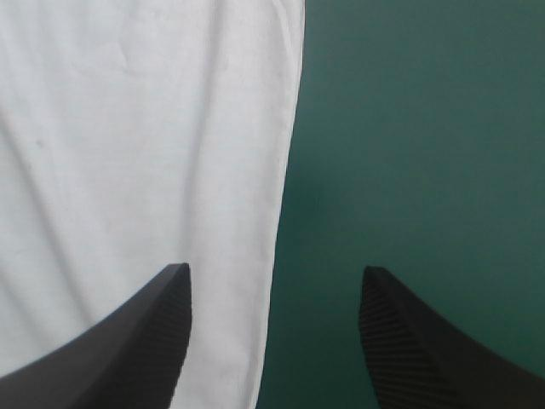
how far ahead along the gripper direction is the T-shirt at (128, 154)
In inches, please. 5.5 inches
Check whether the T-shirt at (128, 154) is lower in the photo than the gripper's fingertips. no
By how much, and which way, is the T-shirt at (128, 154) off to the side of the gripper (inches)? left by 3.4 inches
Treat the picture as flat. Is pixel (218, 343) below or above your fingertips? below
